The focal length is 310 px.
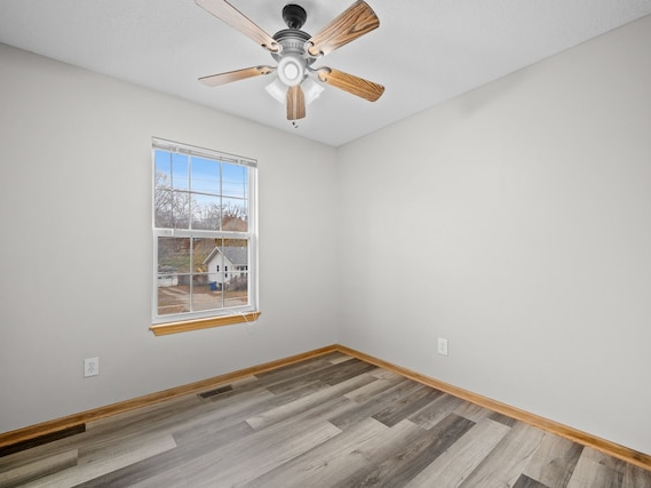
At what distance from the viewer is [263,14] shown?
1745mm

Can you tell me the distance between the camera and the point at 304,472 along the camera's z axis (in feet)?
5.60

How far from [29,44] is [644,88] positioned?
365cm

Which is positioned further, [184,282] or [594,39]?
[184,282]

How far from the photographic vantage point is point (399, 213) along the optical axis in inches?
120

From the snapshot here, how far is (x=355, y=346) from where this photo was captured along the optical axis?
3530mm

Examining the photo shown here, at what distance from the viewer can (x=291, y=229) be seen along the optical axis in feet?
11.1

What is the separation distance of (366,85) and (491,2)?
0.75 metres

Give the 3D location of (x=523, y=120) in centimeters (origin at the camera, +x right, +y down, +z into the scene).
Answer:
(141, -88, 216)

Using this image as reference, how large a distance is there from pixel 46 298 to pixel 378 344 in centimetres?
273

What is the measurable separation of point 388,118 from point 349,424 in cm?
264

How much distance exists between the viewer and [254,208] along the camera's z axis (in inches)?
125

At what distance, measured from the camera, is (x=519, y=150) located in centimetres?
217

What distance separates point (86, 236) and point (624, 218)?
3.45m

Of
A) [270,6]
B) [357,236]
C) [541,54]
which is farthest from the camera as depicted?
[357,236]

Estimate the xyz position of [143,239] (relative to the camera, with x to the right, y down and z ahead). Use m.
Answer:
(-1.42, -0.04, 2.53)

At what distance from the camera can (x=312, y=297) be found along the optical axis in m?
3.54

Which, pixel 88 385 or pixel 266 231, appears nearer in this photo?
pixel 88 385

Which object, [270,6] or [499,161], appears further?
[499,161]

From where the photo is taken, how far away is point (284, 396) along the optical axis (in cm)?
259

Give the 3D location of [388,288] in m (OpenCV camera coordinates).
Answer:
(0.65, 0.45, 3.16)

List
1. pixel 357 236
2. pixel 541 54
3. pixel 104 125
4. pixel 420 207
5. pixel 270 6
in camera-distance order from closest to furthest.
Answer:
pixel 270 6, pixel 541 54, pixel 104 125, pixel 420 207, pixel 357 236

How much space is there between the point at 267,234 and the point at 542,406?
2647mm
